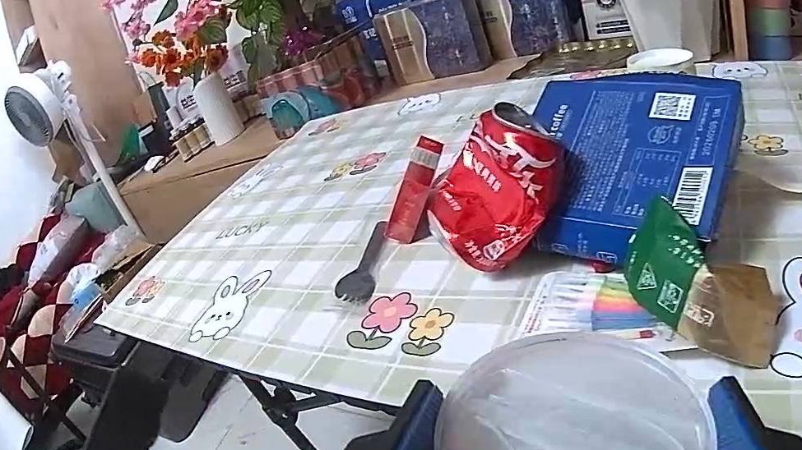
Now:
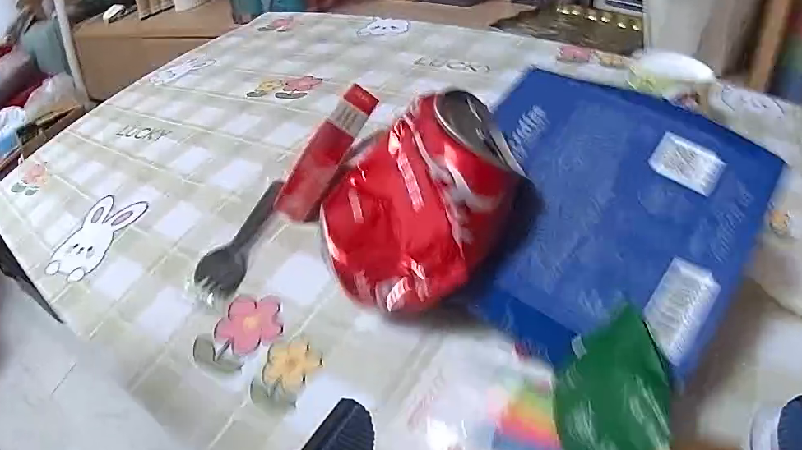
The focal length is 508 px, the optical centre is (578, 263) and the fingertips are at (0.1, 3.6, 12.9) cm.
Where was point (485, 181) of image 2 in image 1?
[541, 150]
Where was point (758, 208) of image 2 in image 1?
[731, 117]
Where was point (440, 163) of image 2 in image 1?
[507, 146]
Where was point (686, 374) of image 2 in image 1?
[707, 229]
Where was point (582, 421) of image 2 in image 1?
[646, 279]
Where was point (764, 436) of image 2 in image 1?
[793, 277]
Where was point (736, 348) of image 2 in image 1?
[757, 228]
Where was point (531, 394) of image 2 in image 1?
[611, 285]
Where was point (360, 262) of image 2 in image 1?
[468, 236]
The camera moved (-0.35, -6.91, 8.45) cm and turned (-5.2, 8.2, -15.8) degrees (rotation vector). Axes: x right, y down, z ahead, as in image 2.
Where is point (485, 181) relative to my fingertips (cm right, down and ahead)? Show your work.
Match in image 1: (541, 150)
Lens distortion: small
With the camera's turn undone = (541, 150) rotated by (5.2, -8.2, 15.8) degrees = (506, 82)
Disparity in y = 82 − 181 = -99 px
Pixels from centre = 82 − 263 = -181 px
Depth = (focal length × move down − pixels from centre × move ahead) ÷ disparity = (508 × (-6.91) − (-181) × 8.45) ÷ (-99) = (-3510.28 − (-1529.45)) ÷ (-99) = -1980.83 ÷ (-99) = 20.0 cm
Right of the camera = (x − centre x) × depth ÷ focal length = (485 − 578) × 20.0 ÷ 508 = -3.7 cm
Down from the camera = (y − centre y) × depth ÷ focal length = (181 − 263) × 20.0 ÷ 508 = -3.2 cm
Offset = (right, down, depth) − fingertips = (-3.7, -3.2, 20.0) − (0.1, 3.6, 12.9) = (-3.8, -6.8, 7.1) cm
Between the fingers? no
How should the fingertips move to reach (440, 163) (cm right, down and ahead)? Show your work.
Match in image 1: (507, 146)
Lens distortion: small
With the camera's turn undone = (507, 146) rotated by (5.2, -8.2, 15.8) degrees = (472, 67)
Disparity in y = 67 − 163 = -96 px
Pixels from centre = 67 − 263 = -196 px
Depth = (focal length × move down − pixels from centre × move ahead) ÷ disparity = (508 × (-6.91) − (-196) × 8.45) ÷ (-96) = (-3510.28 − (-1656.2)) ÷ (-96) = -1854.08 ÷ (-96) = 19.3 cm
Right of the camera ≈ -5.4 cm
Down from the camera ≈ -4.0 cm
Offset = (right, down, depth) − fingertips = (-5.4, -4.0, 19.3) − (0.1, 3.6, 12.9) = (-5.5, -7.6, 6.4) cm
Between the fingers? no
